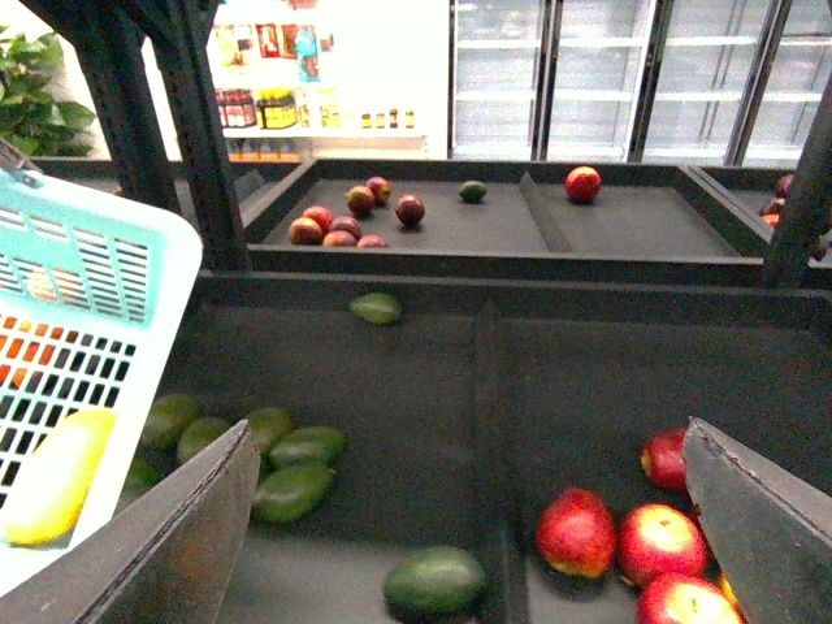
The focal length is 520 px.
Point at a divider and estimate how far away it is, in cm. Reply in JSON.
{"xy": [488, 430], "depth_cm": 68.5}
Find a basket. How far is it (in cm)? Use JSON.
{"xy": [117, 299], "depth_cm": 48.6}
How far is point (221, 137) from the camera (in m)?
0.85
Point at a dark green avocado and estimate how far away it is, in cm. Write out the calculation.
Position in the image: (434, 580)
Edges: (384, 597), (484, 570)
Apparent span = sqrt((484 - 384)^2 + (597 - 570)^2) = 104 px
True span ≈ 9.9 cm
Distance = focal length * true span / apparent span = 520 * 9.9 / 104 = 49.5 cm
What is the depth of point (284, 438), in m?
0.62
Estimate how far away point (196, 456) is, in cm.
8.6
